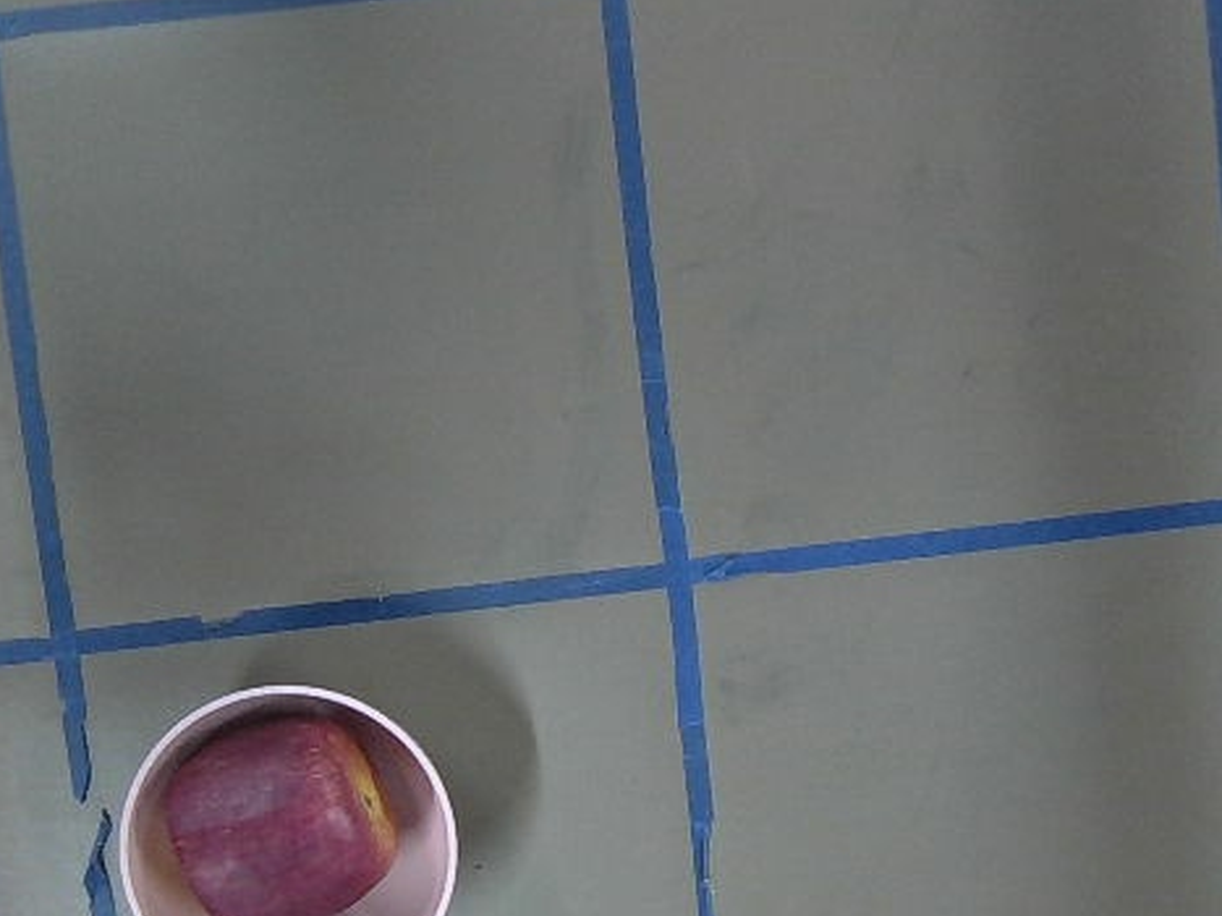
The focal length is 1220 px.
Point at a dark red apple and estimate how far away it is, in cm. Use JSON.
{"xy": [283, 836], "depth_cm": 42.7}
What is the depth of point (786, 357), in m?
0.474
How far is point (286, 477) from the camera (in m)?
0.473
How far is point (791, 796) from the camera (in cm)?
48.9
